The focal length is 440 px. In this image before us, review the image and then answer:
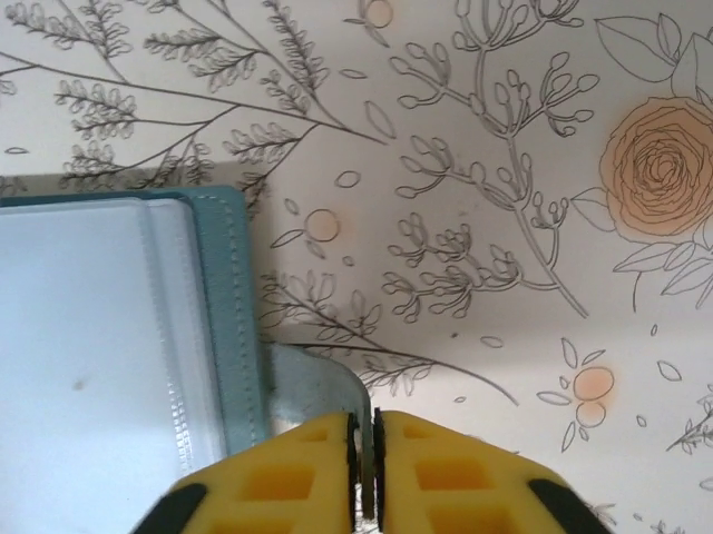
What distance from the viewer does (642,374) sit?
132 millimetres

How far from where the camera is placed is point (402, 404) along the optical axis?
0.416 feet

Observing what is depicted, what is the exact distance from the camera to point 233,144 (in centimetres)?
11.0

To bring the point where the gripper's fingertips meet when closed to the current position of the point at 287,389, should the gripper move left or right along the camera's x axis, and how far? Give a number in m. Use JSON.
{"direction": "left", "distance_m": 0.021}

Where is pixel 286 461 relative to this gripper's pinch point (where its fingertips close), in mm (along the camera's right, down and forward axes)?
(-13, -4, -23)

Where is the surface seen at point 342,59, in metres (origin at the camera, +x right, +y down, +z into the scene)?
(-0.004, -0.052, 0.109)

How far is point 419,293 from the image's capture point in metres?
0.12

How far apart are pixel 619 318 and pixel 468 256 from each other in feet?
0.17

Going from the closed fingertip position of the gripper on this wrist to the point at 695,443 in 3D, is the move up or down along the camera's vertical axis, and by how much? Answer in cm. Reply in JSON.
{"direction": "down", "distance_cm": 2.1}

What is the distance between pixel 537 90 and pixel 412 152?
0.122 feet

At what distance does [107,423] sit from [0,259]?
0.05m

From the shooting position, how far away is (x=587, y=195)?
120 millimetres

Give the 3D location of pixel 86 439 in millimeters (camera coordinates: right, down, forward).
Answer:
(-74, 47, 117)

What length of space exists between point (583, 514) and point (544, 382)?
0.08m

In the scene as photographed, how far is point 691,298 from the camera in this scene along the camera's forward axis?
0.423 feet

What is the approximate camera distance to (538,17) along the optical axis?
0.365ft

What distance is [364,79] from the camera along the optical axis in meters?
0.11

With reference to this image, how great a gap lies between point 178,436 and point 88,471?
2.7 centimetres

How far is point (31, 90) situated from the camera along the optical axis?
10.4 cm

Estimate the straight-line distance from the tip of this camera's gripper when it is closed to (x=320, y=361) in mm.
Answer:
29

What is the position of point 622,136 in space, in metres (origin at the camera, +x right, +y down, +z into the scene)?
(0.072, -0.036, 0.118)
